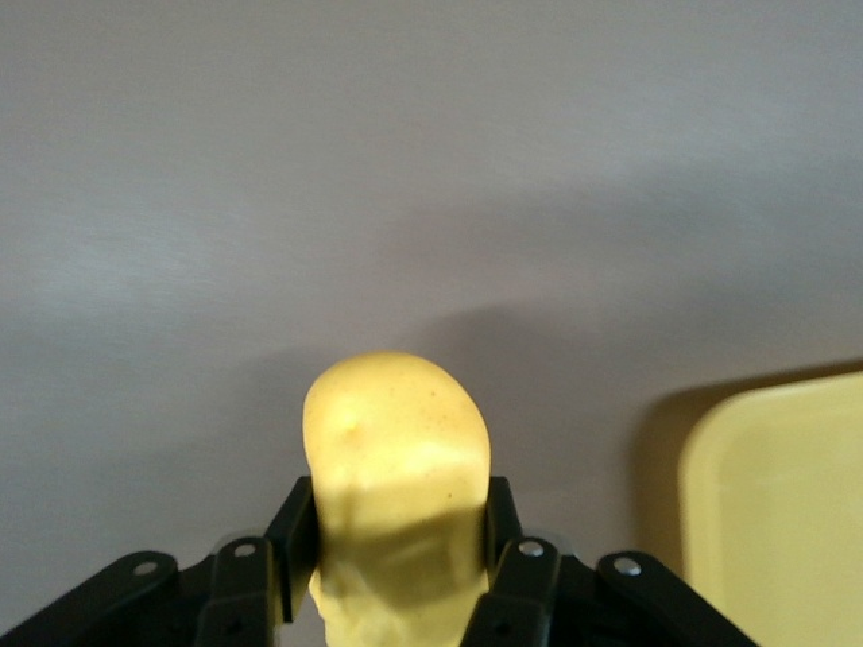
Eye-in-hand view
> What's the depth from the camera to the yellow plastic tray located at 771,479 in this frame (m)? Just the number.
0.266
